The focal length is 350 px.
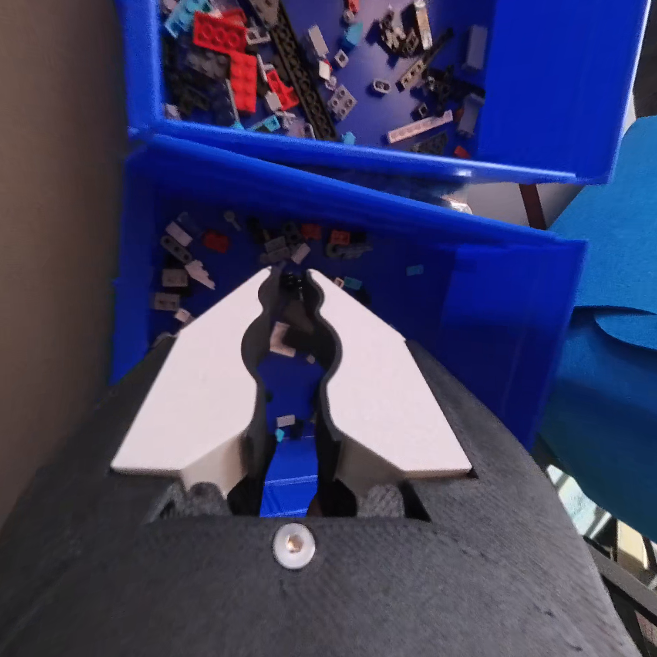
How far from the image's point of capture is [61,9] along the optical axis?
169 millimetres

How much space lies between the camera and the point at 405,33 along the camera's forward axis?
0.26m

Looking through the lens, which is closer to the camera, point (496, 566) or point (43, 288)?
point (496, 566)

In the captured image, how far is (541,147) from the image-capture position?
27.2 cm

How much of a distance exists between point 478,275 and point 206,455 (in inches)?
12.07

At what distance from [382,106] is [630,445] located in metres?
0.29

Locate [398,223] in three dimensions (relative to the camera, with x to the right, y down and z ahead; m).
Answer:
(0.043, -0.068, 0.225)

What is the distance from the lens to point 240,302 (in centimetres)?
10.7

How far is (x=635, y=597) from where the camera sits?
3.328ft

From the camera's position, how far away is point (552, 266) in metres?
0.27

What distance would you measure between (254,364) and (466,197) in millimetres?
295

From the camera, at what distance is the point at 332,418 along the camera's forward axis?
7.6 centimetres

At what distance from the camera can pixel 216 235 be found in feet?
0.76

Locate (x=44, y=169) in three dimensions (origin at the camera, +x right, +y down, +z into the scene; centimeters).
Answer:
(-16.9, -9.5, 18.6)

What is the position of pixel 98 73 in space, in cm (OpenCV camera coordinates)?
(-13.7, -15.2, 18.5)

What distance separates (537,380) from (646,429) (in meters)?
0.06

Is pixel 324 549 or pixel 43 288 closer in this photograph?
pixel 324 549

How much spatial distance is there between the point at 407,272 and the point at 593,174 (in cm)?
14.0

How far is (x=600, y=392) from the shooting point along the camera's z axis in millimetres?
257

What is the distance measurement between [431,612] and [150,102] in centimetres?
21.2
